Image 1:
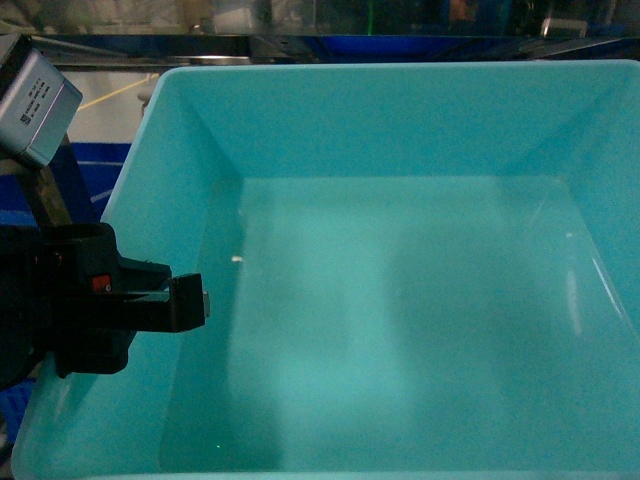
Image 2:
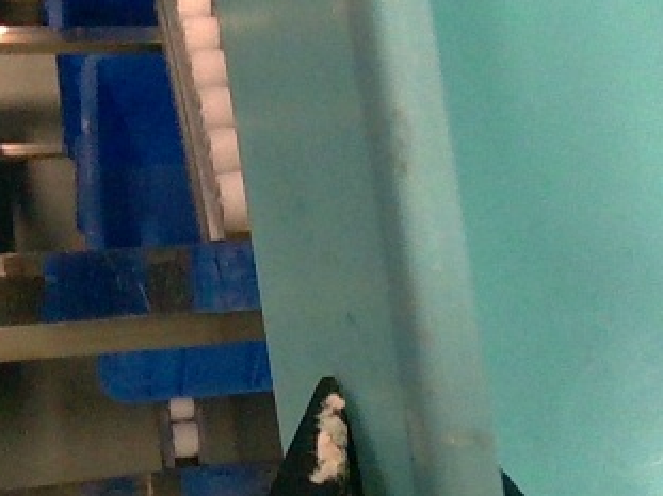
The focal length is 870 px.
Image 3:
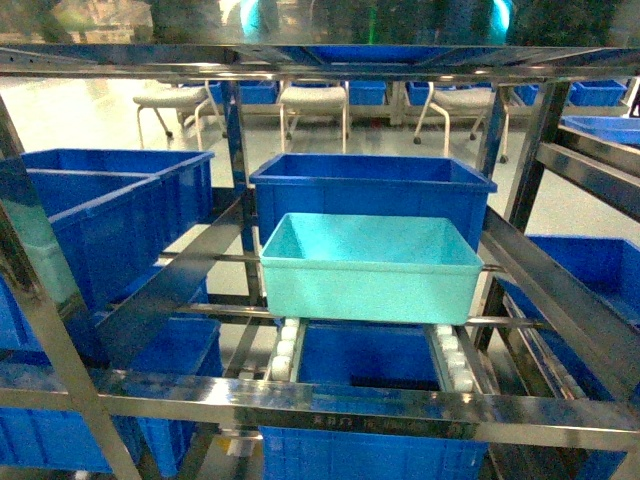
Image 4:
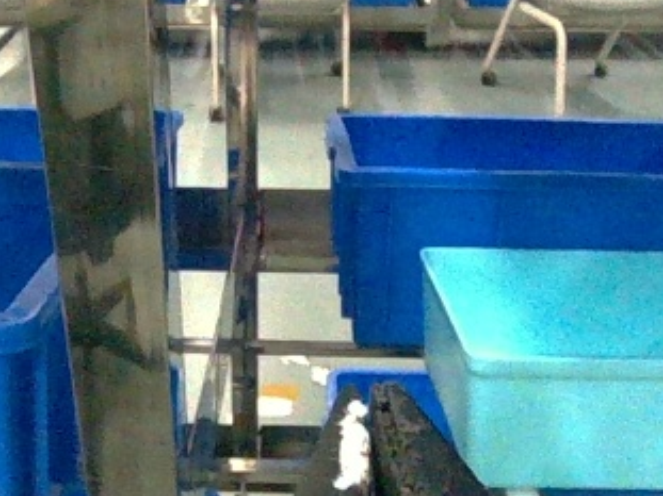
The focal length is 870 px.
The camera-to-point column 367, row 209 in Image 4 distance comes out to 31.1 in.
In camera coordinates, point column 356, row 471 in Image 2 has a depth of 3.5 in.
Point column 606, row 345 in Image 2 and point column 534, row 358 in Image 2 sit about 0.6 in from each other.
